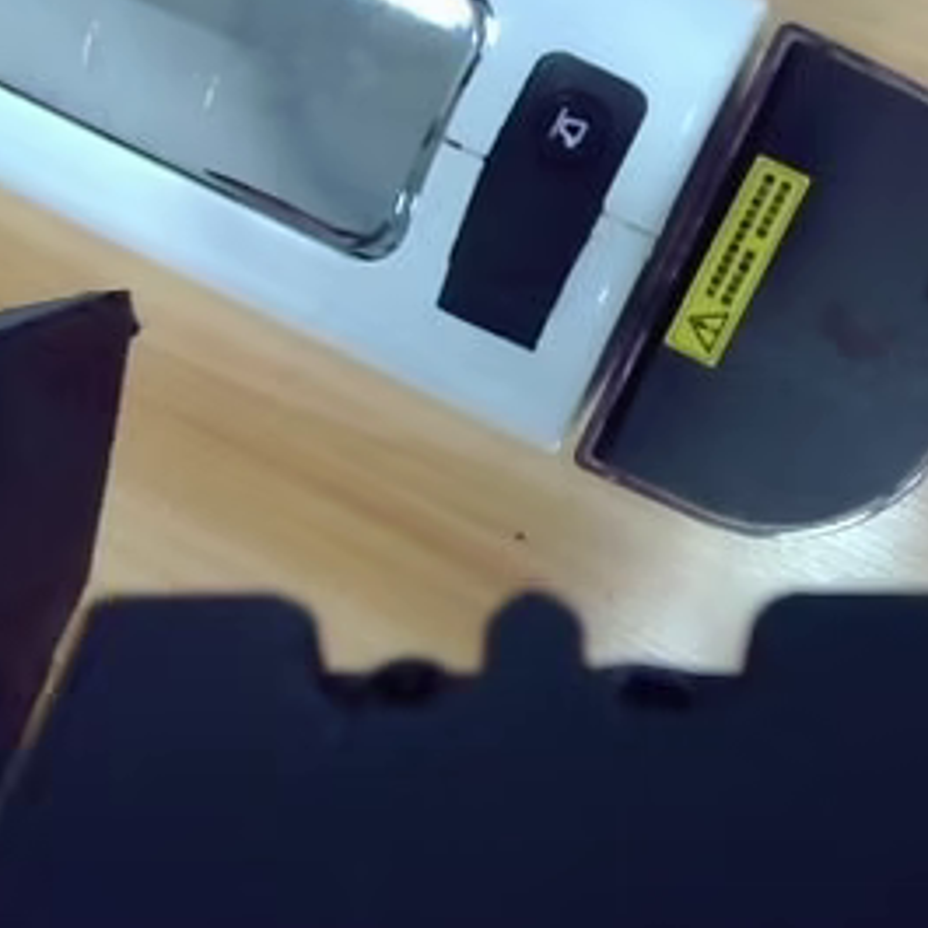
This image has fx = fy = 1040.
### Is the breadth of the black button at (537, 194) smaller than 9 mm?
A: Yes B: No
B: No

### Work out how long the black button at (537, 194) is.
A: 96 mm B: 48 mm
B: 48 mm

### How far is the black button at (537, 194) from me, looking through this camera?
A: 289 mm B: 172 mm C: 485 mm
B: 172 mm

